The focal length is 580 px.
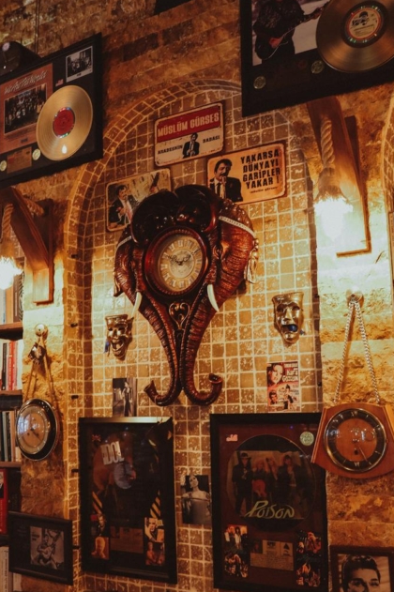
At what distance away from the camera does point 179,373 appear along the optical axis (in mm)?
2785

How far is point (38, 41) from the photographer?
144 inches

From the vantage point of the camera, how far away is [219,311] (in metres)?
2.79

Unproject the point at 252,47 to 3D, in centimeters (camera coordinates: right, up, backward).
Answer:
(26, 114, -266)

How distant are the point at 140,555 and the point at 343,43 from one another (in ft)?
8.33

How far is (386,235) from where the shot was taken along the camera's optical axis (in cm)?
227

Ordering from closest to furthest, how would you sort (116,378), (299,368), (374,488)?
(374,488)
(299,368)
(116,378)

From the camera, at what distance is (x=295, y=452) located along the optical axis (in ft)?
8.24

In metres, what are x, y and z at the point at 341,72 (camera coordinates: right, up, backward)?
(0.60, 0.93, -2.40)

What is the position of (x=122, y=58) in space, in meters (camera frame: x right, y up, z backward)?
(-0.39, 1.25, -3.09)

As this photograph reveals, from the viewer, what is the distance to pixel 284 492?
2.52 m

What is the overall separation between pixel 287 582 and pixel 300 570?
0.08 metres

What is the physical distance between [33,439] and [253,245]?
1.55 m

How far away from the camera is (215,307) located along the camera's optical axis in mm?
2692

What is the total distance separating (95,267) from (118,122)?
0.78m

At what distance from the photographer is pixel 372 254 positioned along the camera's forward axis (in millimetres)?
2276

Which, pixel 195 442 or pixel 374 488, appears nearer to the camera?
pixel 374 488

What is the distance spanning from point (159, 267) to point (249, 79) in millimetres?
981

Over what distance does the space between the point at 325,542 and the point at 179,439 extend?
0.82m

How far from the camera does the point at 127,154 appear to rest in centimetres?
320

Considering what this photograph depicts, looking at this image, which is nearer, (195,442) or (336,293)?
(336,293)

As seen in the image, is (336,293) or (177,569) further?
(177,569)

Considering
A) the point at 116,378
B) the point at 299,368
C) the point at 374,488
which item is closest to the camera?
the point at 374,488
